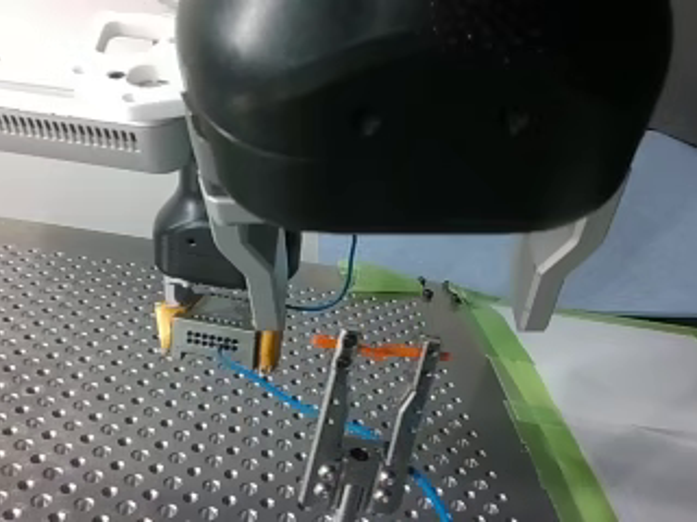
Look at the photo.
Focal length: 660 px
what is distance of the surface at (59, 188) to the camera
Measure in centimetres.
Roughly 105.2 centimetres from the viewpoint.
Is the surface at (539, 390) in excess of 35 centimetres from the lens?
yes
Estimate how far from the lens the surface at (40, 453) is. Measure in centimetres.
About 35.0 centimetres.
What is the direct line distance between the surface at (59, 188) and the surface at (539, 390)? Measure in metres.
Somewhere around 0.832 metres.
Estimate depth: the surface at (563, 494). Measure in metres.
0.407 metres or so.
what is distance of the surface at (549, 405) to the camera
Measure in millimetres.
506 millimetres.
